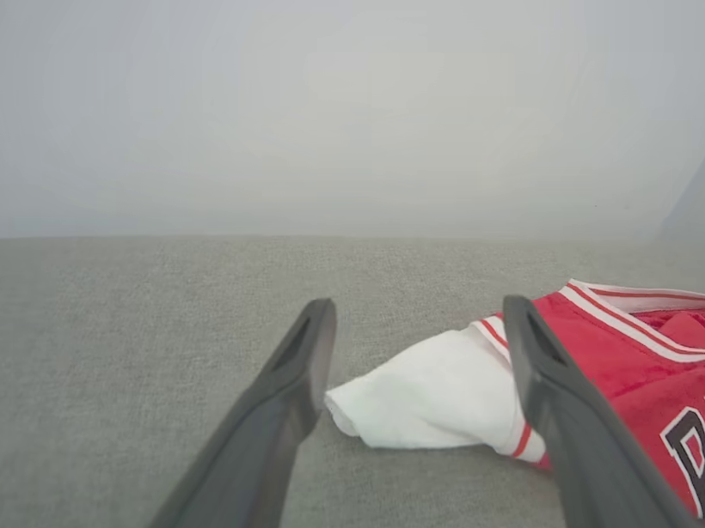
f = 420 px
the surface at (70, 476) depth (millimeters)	211
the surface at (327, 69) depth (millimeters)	457
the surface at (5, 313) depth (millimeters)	295
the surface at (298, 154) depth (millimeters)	512
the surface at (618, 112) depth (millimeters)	532
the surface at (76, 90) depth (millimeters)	442
